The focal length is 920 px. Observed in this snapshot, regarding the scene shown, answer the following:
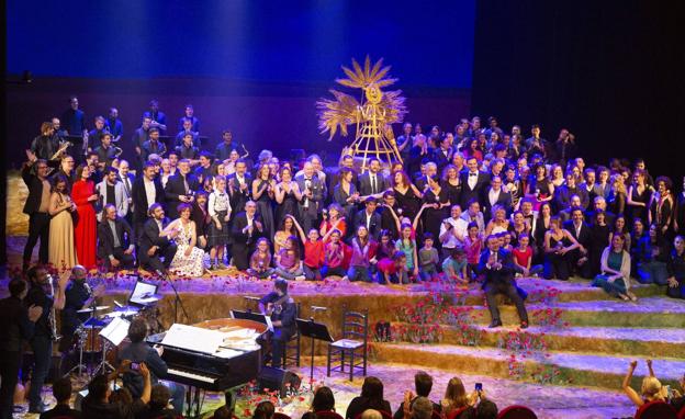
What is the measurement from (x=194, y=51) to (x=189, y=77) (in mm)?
468

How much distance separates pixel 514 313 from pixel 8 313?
560 centimetres

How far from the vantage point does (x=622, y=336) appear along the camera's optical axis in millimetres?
10109

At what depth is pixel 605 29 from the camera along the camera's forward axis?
14.8 metres

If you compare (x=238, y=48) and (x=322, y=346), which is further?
(x=238, y=48)

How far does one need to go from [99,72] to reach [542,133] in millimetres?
7475

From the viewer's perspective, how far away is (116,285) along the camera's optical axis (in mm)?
9758

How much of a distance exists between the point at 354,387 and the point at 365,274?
1959mm

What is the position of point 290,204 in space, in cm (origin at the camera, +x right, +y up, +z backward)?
(-63, 6, -1107)

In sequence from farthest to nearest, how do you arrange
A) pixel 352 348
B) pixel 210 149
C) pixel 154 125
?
pixel 210 149 > pixel 154 125 > pixel 352 348

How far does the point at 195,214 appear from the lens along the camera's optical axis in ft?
35.3

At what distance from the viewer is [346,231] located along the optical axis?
11102 millimetres

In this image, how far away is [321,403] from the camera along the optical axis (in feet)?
19.4

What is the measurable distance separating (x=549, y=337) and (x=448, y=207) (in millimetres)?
2295

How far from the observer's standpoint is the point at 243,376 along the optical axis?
7.07 metres

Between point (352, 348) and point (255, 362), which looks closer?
point (255, 362)

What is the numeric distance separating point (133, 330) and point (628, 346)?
5660 millimetres

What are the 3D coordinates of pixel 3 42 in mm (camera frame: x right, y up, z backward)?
(-3838, 1897, -10398)

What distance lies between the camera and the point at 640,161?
40.3 feet

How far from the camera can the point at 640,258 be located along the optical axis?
37.7 feet

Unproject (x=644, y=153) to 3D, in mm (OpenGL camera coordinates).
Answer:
(4749, 888, -14406)

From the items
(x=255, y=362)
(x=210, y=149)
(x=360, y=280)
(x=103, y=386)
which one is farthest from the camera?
(x=210, y=149)
